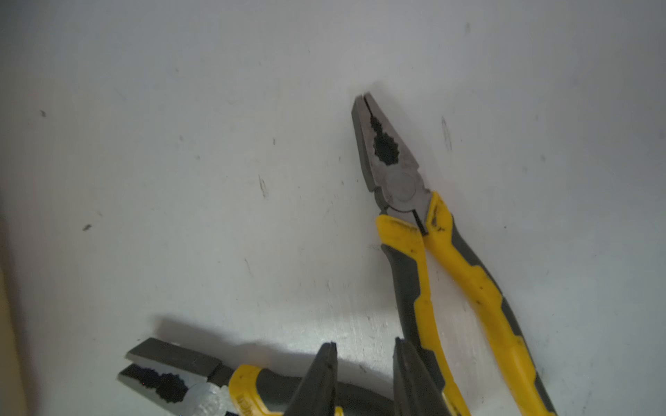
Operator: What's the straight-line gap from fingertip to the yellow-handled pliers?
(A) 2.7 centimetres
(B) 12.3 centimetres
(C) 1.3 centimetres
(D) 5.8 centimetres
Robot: D
